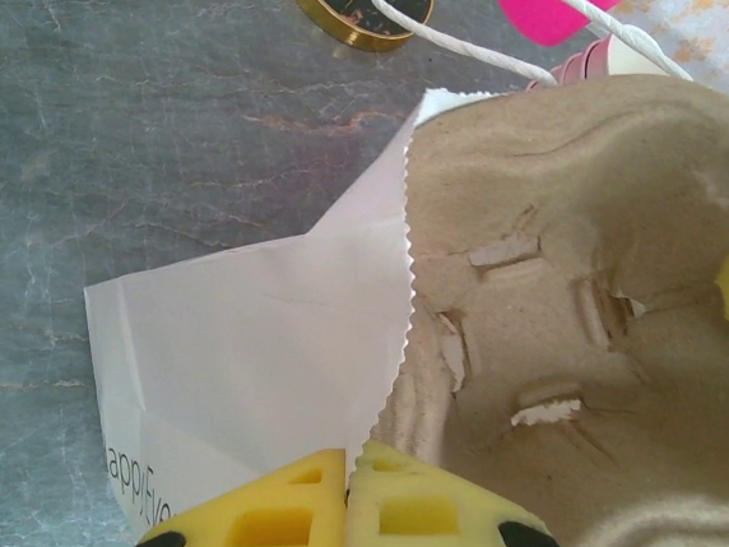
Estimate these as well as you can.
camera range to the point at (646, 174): 4.7 inches.
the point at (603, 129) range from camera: 4.4 inches.
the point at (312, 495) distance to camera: 2.8 inches.
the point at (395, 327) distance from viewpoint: 3.1 inches.
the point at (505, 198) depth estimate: 4.9 inches.
